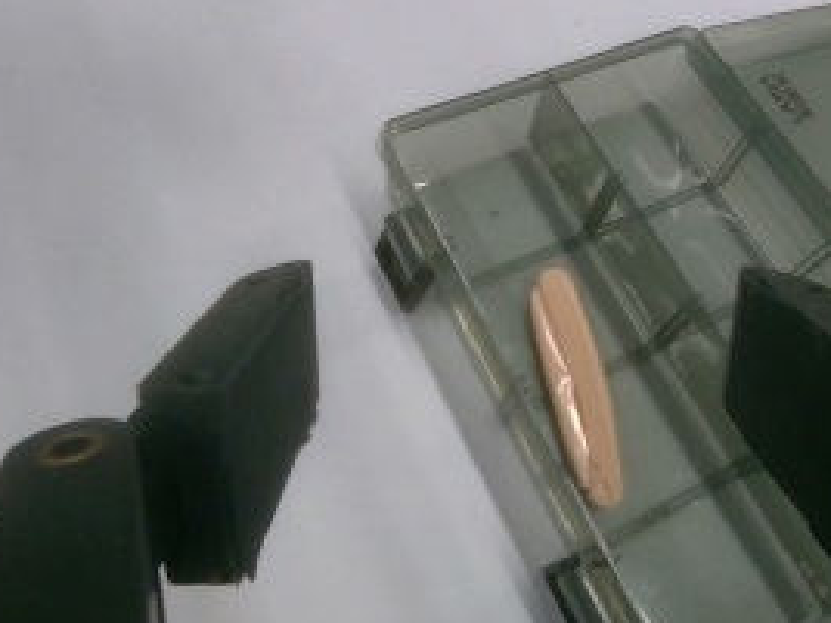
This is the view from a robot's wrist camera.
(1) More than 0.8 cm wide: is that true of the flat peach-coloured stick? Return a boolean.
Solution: True
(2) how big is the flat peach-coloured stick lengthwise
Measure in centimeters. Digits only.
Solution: 8.0
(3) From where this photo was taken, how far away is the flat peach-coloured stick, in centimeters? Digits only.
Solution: 21.9
